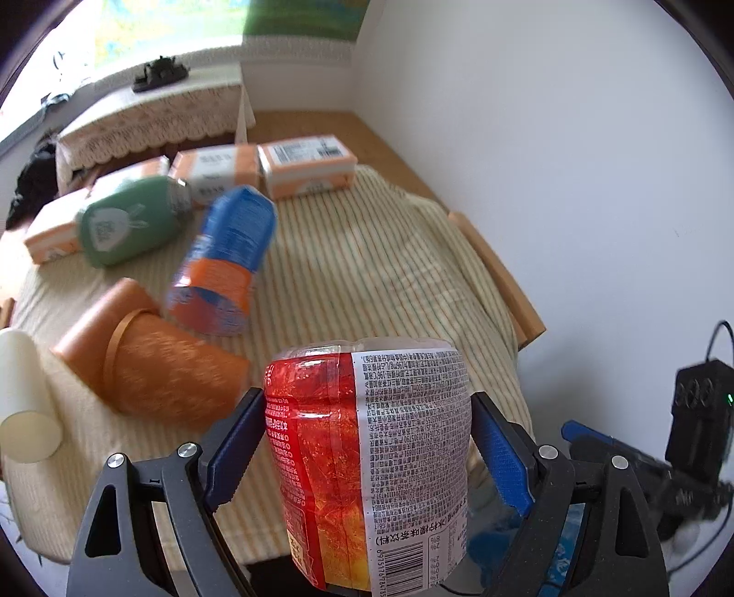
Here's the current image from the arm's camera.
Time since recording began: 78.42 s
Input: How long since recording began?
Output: It has been 78.42 s since recording began.
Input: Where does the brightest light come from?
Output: The brightest light comes from the upper left of the photo.
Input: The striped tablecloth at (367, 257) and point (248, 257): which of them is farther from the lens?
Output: The striped tablecloth at (367, 257).
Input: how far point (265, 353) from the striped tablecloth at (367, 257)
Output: Roughly 14.6 centimetres.
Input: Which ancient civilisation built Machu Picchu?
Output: The Inca
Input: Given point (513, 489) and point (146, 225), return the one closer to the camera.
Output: Point (513, 489).
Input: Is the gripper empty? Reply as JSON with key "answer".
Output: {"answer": "no"}
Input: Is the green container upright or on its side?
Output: On its side
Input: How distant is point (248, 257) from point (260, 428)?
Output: Roughly 14.4 centimetres.
